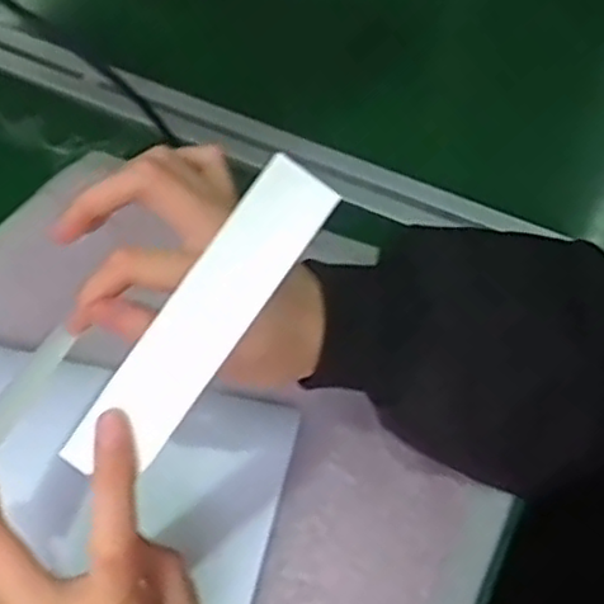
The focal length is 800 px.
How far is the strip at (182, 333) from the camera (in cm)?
25.5
